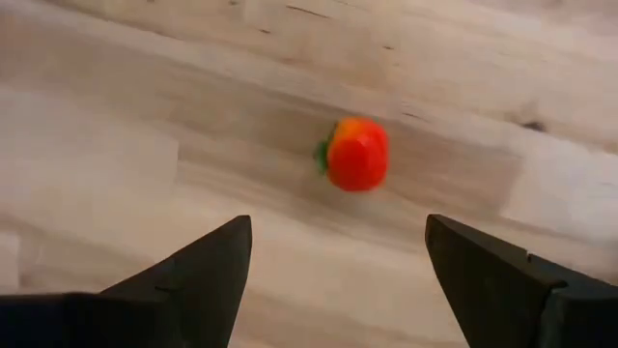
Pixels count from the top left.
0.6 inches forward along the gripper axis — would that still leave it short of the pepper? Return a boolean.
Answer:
true
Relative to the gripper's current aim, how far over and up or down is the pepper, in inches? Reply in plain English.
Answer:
Shift it 0.2 inches to the right and 0.8 inches up.
